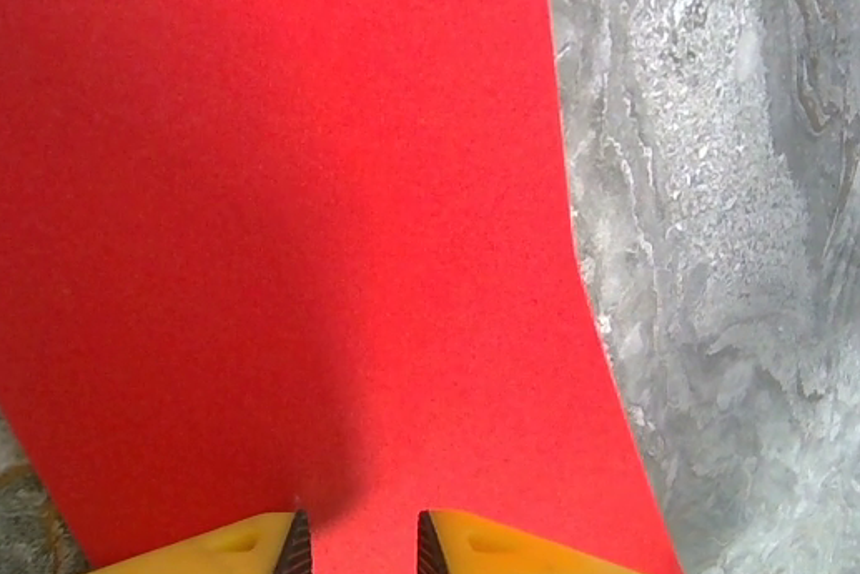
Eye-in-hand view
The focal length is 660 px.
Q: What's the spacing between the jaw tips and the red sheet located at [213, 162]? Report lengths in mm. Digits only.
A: 57
